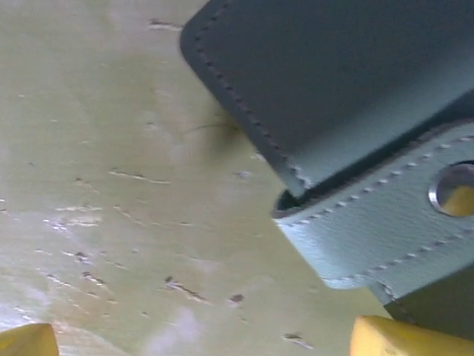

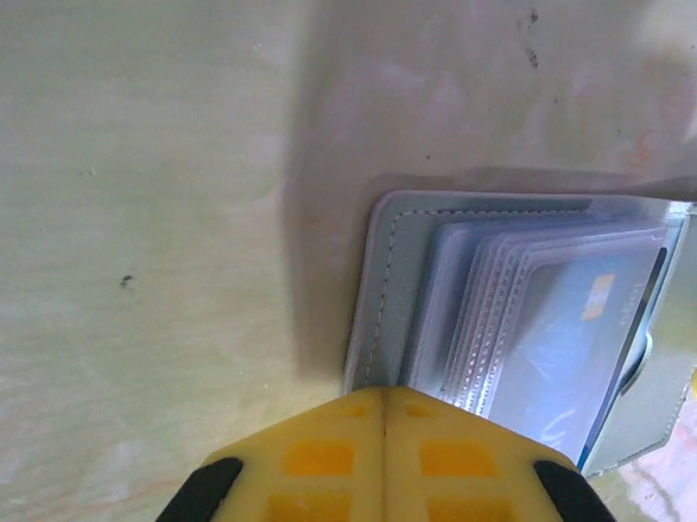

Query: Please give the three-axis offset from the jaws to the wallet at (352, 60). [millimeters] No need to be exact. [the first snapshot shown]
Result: right by 27 mm / up by 64 mm / forward by 4 mm
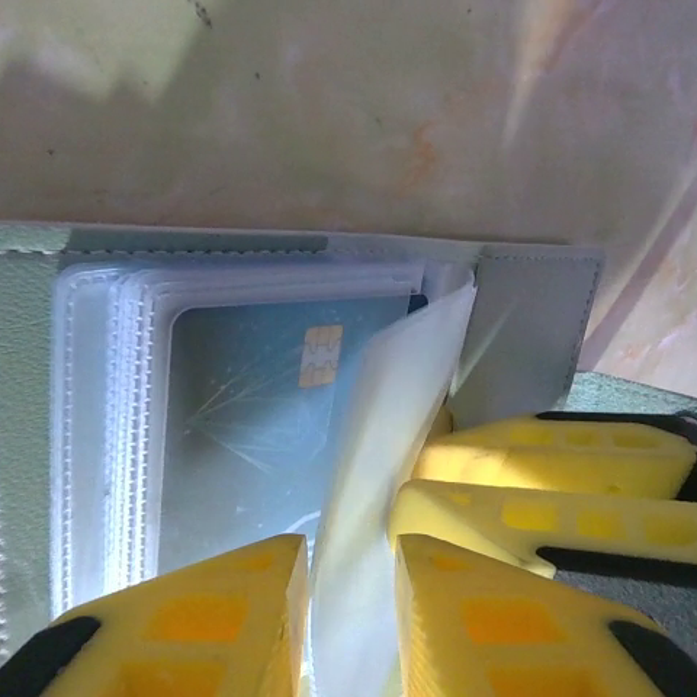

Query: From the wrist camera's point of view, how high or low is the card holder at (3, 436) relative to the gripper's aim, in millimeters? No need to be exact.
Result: up by 25 mm
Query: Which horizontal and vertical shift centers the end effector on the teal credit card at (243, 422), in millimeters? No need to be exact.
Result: left by 18 mm / up by 17 mm
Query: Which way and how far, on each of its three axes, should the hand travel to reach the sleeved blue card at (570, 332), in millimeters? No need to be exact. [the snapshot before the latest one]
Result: right by 42 mm / up by 2 mm / forward by 14 mm
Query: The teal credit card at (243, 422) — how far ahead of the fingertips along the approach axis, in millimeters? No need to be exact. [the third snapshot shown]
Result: 6 mm
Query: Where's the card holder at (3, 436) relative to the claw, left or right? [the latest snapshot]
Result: left
